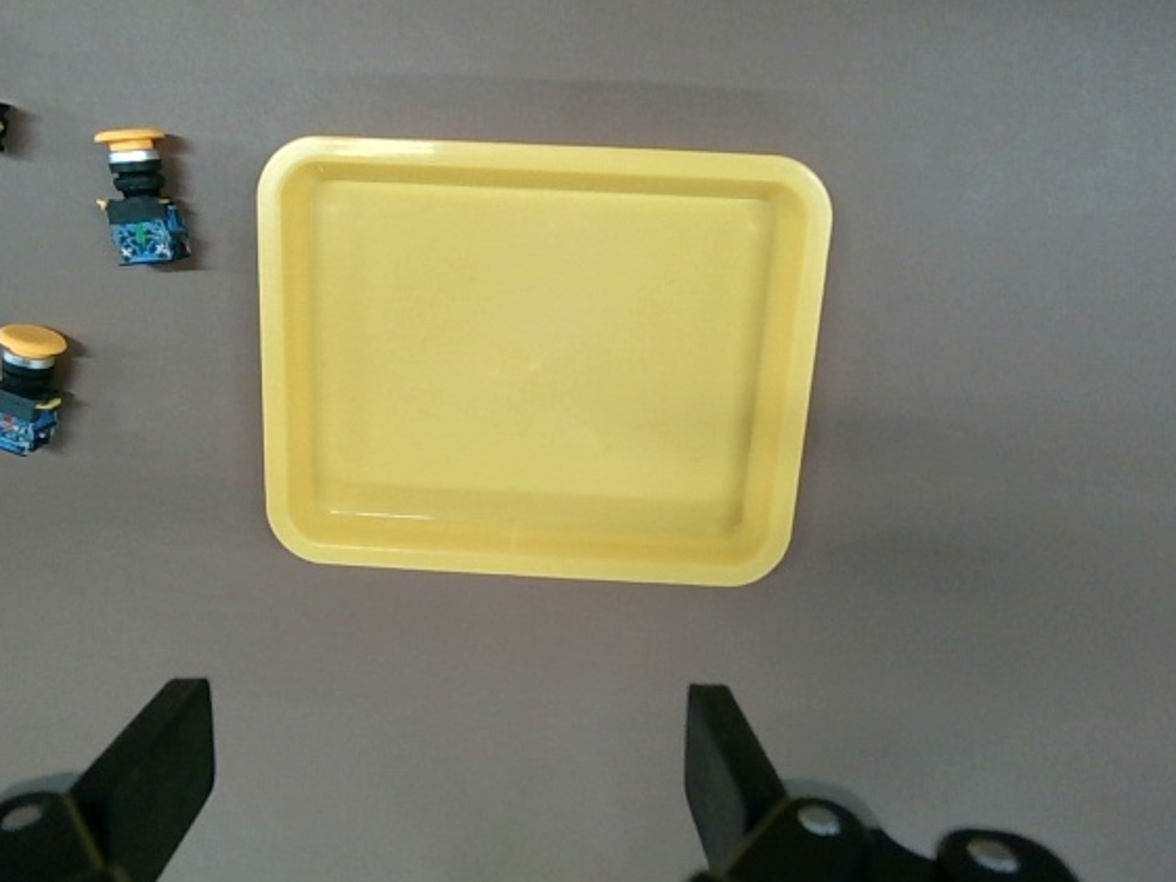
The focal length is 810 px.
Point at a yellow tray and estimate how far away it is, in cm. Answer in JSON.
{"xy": [541, 355], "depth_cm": 51.9}
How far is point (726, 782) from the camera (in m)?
0.121
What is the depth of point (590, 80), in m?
0.478
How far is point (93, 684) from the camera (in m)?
0.591
